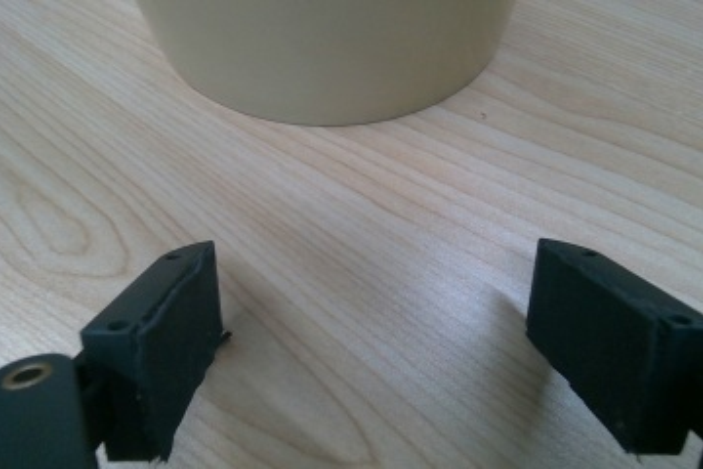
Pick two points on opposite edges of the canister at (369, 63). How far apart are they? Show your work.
Actual size ≈ 10.6 cm
Opposite edges: (170, 63), (487, 63)
Size in the image = 487 − 170 = 317 px
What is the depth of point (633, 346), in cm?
6.3
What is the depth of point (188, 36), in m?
0.121
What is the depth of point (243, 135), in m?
0.134
